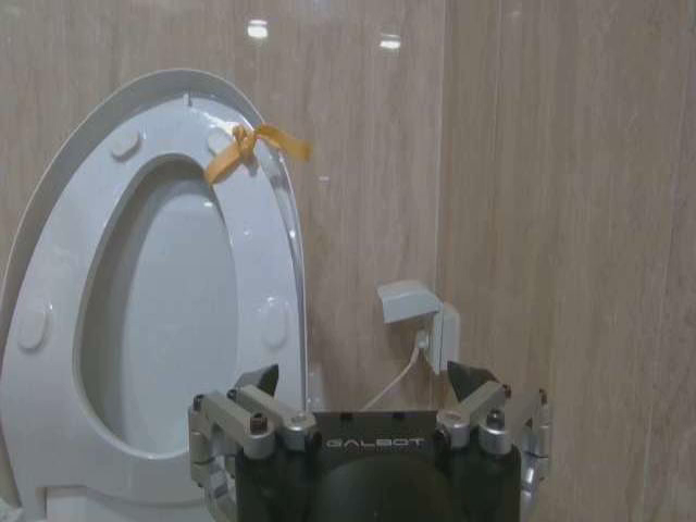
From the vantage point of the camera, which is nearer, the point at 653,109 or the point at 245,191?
the point at 653,109

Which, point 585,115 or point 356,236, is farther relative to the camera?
point 356,236

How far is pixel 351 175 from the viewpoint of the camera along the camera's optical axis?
770mm

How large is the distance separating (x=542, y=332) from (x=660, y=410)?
153 millimetres

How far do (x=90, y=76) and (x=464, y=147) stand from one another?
2.508 ft

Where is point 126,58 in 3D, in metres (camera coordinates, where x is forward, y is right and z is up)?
(0.719, -0.463, 0.319)

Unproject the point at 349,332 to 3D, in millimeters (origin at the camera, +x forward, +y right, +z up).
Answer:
(795, -3, -115)

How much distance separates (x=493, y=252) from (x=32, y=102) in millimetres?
921

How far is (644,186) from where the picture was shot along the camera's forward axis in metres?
0.311

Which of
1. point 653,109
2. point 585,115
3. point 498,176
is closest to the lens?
point 653,109

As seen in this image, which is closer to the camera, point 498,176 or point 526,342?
point 526,342

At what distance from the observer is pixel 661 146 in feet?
0.974

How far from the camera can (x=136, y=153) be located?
46.0 centimetres

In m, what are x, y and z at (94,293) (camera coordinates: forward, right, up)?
(0.439, -0.324, -0.027)

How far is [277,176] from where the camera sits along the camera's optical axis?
18.48 inches

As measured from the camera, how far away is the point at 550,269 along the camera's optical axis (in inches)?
16.84

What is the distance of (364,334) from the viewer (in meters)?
0.798

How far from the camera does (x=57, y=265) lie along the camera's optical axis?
0.423m

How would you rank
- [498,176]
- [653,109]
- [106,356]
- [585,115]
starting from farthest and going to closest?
[498,176]
[106,356]
[585,115]
[653,109]

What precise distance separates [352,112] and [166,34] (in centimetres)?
40.4

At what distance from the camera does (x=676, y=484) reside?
0.912ft

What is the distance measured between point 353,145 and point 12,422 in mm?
636

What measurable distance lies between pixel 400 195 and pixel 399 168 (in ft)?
0.147
